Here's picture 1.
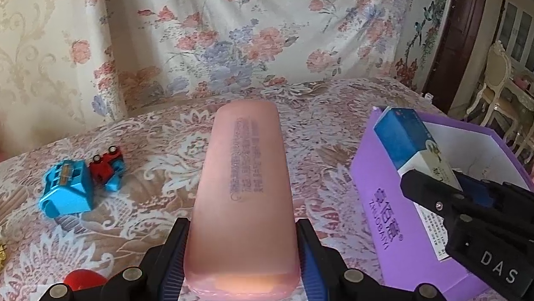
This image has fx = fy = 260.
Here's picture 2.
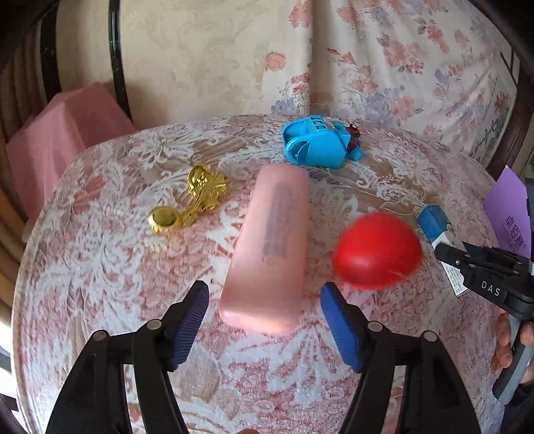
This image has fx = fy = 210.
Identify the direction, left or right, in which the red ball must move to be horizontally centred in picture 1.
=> Right.
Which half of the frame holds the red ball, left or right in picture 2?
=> Right.
